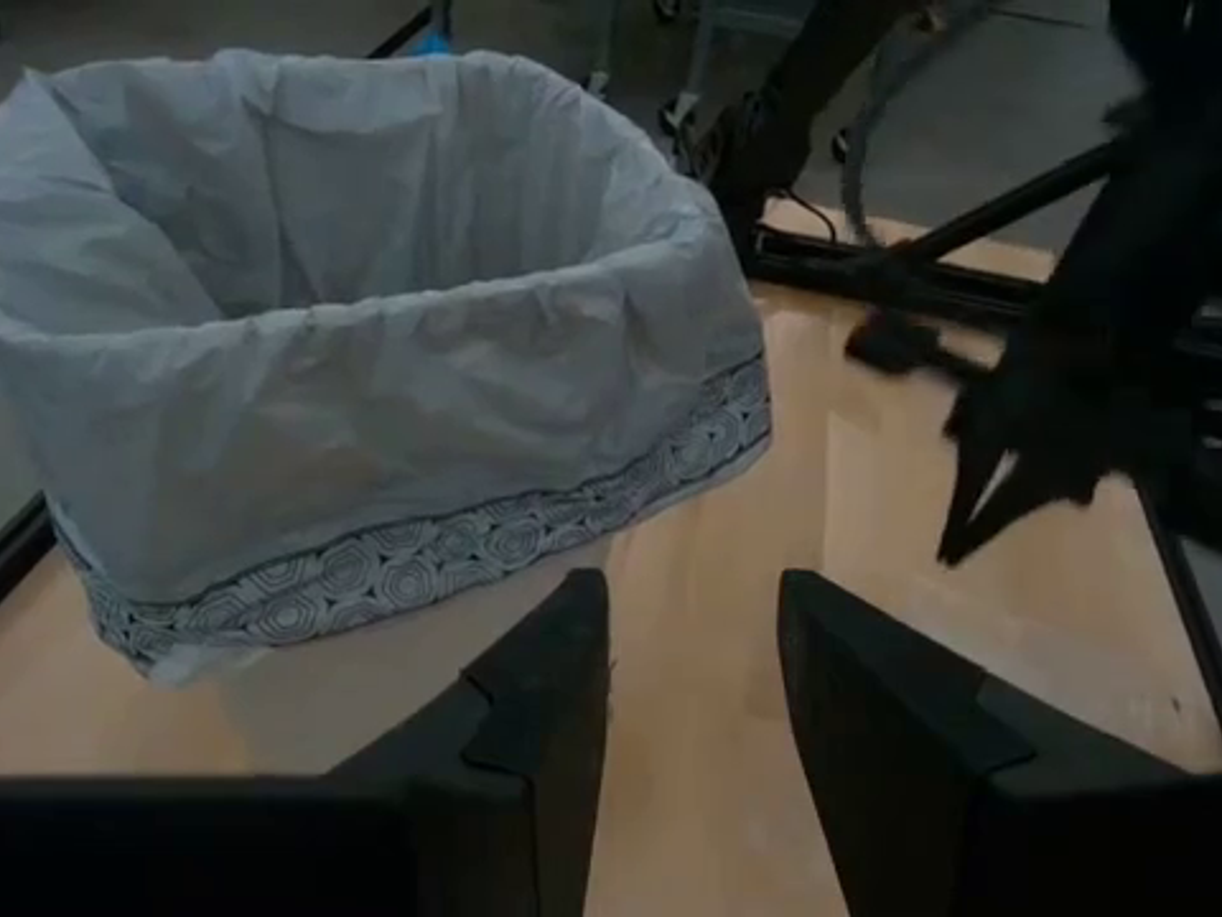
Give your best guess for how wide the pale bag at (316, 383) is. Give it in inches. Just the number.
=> 8.4
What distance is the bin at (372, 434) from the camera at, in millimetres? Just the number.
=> 241
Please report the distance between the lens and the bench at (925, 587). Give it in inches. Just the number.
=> 21.7
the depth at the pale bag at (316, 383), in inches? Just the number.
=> 8.8
